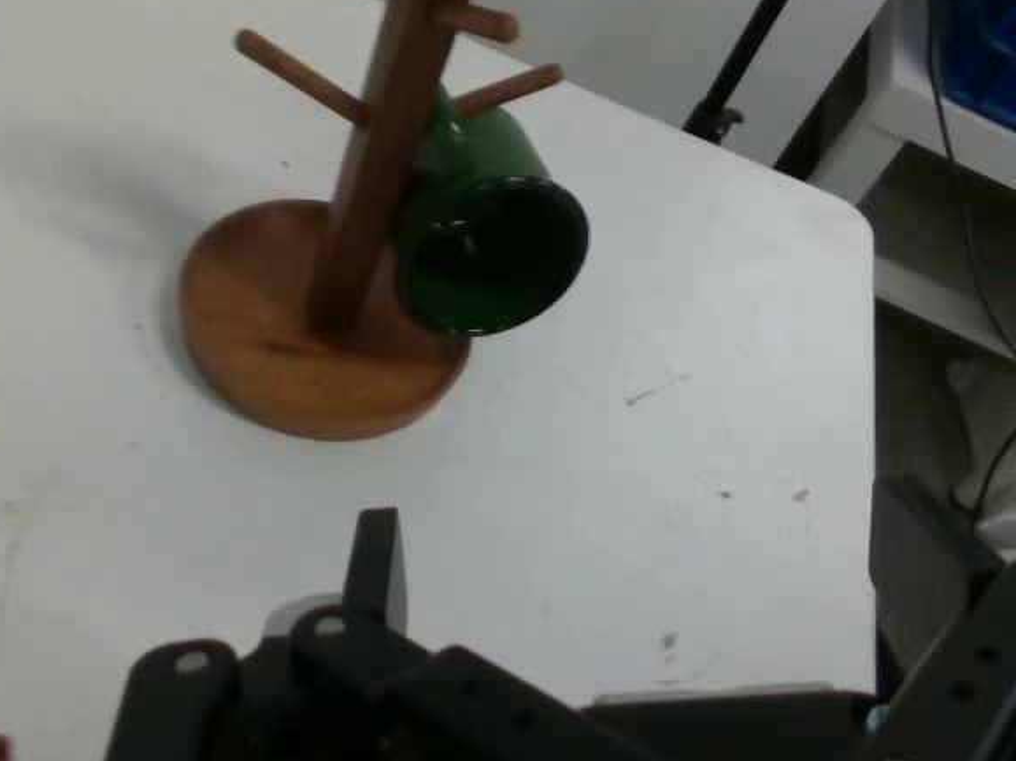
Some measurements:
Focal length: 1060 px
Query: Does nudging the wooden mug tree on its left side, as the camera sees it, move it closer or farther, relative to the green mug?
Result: Closer.
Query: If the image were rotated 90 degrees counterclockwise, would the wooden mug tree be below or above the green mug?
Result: Below.
